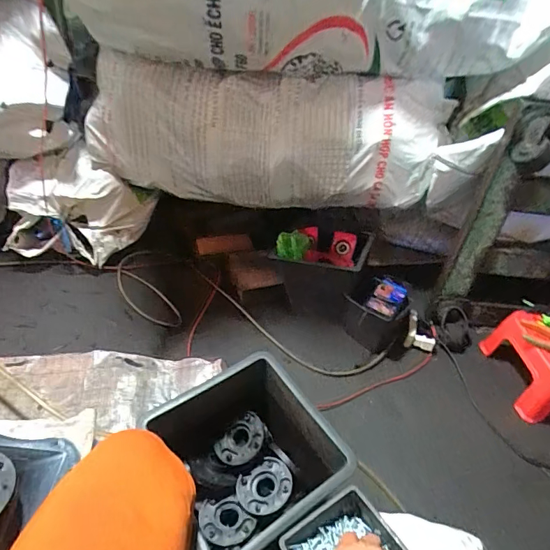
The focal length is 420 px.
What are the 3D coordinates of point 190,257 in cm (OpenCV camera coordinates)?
(-26.8, -5.7, 132.3)

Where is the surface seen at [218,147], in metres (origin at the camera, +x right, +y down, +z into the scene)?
(-0.141, -0.319, 1.040)

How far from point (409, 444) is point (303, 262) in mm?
512

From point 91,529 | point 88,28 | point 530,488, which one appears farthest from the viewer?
point 88,28

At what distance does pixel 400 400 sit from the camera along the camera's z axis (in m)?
1.011

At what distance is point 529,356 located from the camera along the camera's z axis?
3.204 feet

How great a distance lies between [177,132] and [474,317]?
0.923m

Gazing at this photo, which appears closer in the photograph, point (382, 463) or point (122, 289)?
point (382, 463)

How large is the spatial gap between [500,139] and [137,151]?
2.833ft

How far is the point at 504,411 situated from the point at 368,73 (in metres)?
0.859

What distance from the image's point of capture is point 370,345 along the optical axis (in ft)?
3.572

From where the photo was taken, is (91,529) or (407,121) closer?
(91,529)

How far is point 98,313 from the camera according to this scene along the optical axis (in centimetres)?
112.4

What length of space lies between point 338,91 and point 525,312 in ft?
2.429

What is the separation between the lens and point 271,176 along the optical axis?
107.1 centimetres

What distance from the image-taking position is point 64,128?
1.016m

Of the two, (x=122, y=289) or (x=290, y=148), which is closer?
(x=290, y=148)

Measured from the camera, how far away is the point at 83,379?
3.152 feet

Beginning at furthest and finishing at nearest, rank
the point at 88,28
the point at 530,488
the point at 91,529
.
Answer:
the point at 88,28
the point at 530,488
the point at 91,529

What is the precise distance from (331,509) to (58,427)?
425mm

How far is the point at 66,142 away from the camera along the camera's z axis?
106.2 cm

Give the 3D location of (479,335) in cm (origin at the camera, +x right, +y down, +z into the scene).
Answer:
(56.0, 16.5, 113.7)

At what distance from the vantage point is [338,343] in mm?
1100
